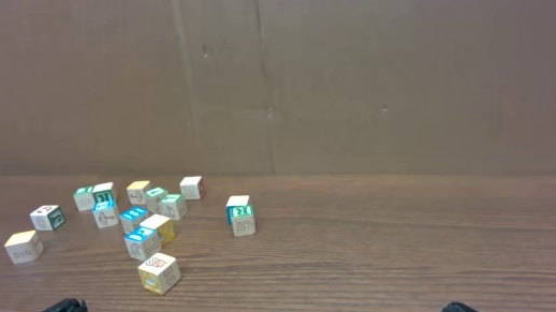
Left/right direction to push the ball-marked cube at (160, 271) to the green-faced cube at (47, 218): left.
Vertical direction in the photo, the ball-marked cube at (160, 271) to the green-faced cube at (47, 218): up.
